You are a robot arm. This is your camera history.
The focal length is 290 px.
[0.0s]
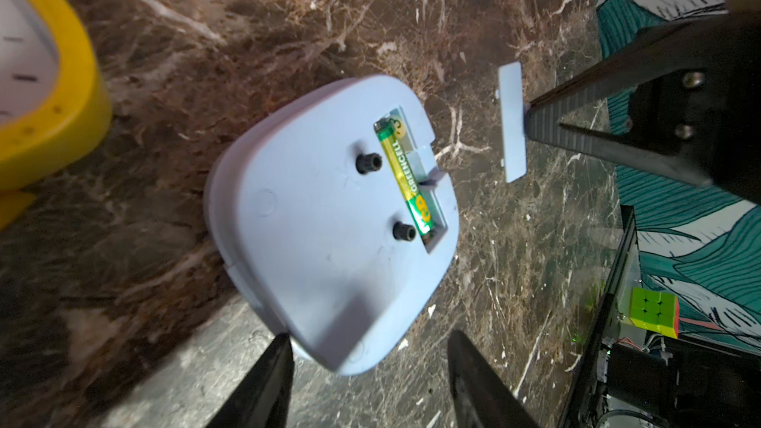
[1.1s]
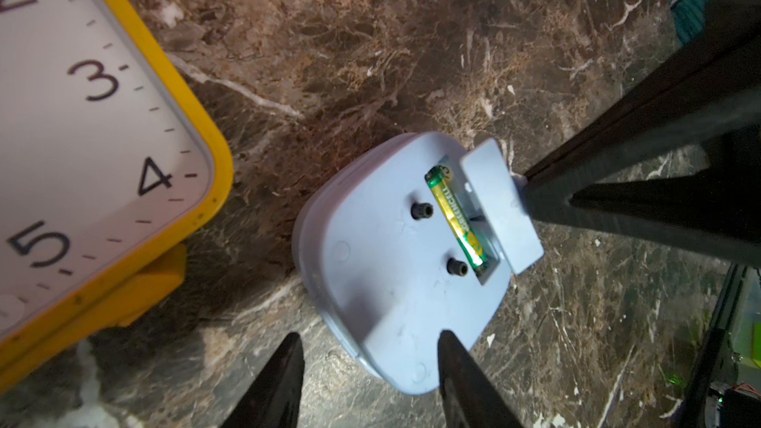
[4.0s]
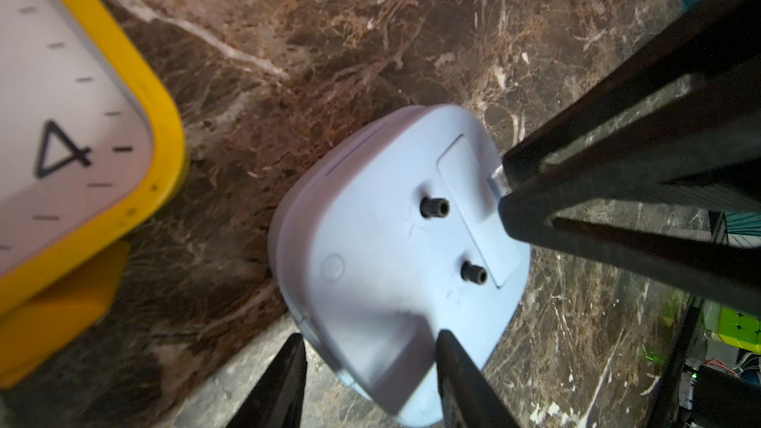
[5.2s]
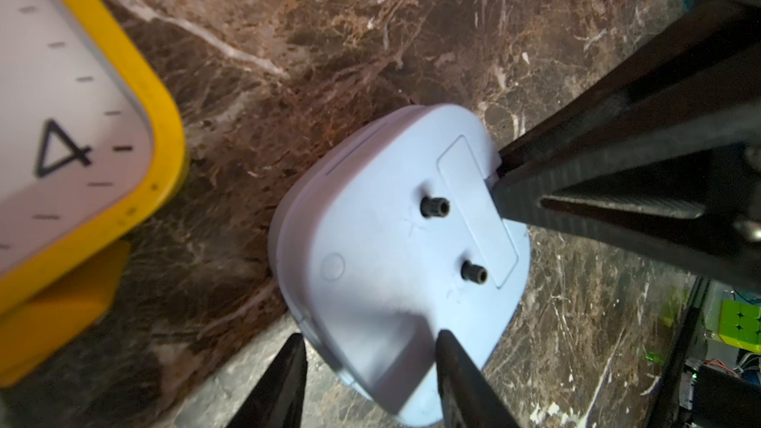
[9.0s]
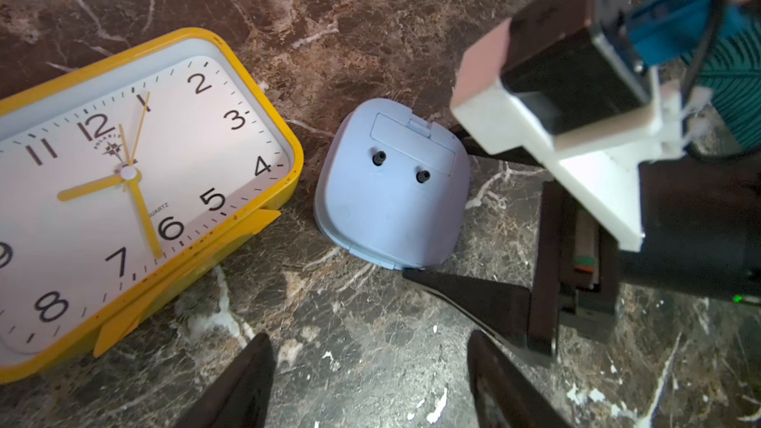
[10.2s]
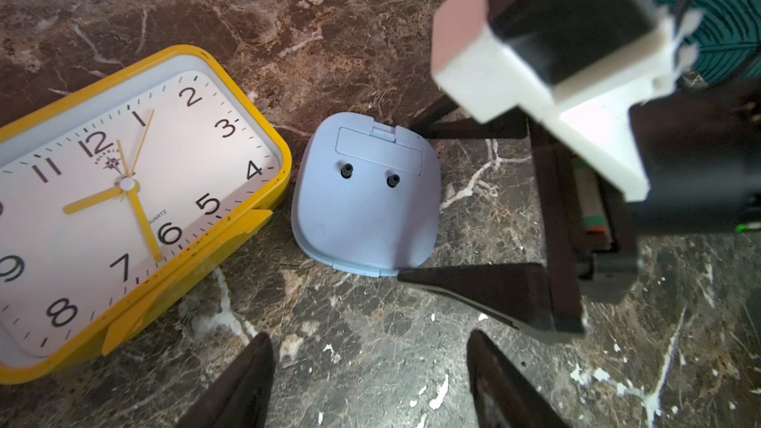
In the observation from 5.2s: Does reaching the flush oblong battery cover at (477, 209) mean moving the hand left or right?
Right.
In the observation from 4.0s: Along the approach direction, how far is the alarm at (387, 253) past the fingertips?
6 millimeters.
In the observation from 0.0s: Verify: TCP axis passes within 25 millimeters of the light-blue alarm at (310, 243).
No.
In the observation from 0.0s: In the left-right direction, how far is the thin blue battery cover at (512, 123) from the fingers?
76 millimeters right.
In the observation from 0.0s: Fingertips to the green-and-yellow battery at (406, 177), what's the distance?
59 millimeters.
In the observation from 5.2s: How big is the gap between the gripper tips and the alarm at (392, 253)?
32 millimeters.
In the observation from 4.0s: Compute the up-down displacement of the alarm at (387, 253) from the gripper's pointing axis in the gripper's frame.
31 millimeters up.
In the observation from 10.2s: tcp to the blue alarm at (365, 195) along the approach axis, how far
91 millimeters.
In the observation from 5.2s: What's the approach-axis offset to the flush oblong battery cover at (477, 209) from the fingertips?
30 millimeters.
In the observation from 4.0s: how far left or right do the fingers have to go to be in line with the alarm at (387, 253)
6 millimeters right.
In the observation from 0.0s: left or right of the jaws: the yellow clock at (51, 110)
Left.
